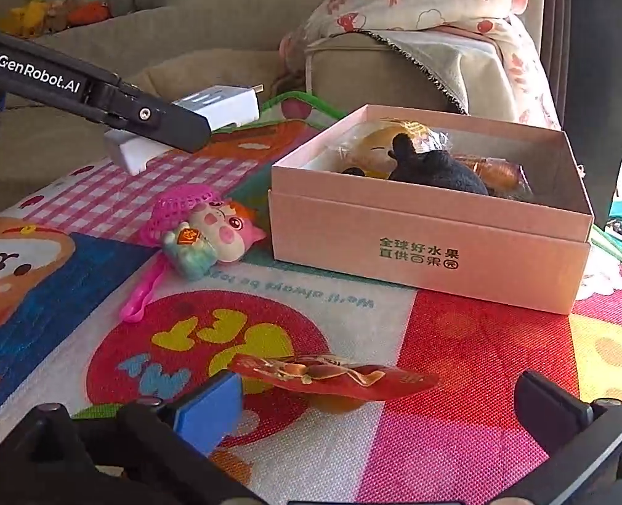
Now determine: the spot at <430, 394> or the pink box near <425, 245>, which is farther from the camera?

The pink box near <425, 245>.

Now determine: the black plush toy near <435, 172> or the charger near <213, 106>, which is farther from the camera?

The black plush toy.

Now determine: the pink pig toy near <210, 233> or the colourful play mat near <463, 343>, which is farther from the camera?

The pink pig toy.

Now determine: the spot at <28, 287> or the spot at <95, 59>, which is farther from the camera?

The spot at <95, 59>.

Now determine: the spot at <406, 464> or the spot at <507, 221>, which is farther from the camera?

The spot at <507, 221>.

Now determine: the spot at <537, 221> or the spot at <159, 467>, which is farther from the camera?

The spot at <537, 221>.

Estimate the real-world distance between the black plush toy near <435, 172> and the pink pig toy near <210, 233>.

Roughly 149 millimetres.

